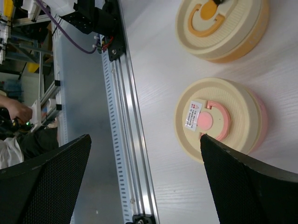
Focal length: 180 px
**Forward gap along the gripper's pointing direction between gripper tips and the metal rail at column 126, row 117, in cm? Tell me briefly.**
I'd say 22.0 cm.

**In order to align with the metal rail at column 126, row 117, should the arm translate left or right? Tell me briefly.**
Pretty sure it's left.

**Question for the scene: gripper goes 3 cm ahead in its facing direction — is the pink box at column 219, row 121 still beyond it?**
yes

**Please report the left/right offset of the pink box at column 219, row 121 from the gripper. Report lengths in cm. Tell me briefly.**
It's 9.0 cm to the right.

